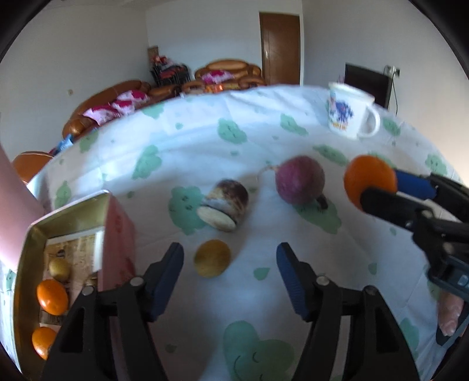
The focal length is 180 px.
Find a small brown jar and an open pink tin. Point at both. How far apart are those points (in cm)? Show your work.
Small brown jar: pixel (224, 205), depth ≈ 13.6 cm
Open pink tin: pixel (117, 223), depth ≈ 13.1 cm
Difference across the image ≈ 9.4 cm
Depth difference = 13.6 − 13.1 = 0.5 cm
Straight-line distance = √(difference across the image² + depth difference²) = √(9.4² + 0.5²) = 9.4 cm
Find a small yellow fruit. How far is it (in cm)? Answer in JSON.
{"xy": [212, 258], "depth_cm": 12.0}
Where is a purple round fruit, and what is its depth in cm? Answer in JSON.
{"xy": [300, 183], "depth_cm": 14.6}
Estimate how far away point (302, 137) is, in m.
0.278
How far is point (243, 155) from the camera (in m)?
0.242
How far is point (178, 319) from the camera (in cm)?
10.6
